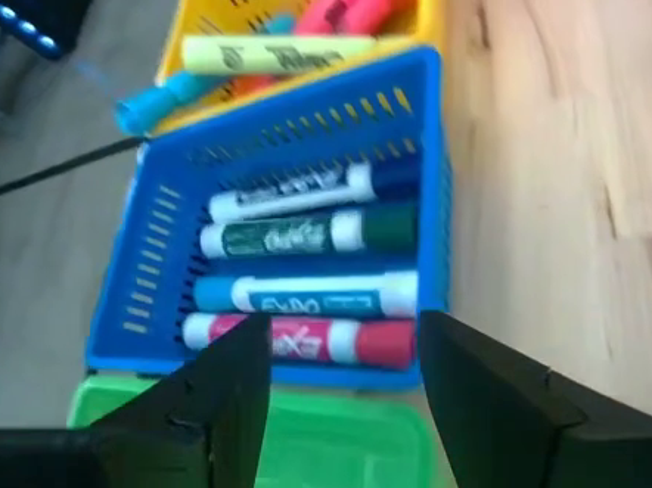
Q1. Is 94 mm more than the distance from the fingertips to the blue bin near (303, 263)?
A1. No.

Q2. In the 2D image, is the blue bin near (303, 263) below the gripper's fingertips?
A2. No.

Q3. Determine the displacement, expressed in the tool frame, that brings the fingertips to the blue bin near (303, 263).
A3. Left: 12 mm, down: 27 mm, forward: 115 mm.

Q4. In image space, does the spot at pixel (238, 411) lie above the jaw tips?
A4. No.

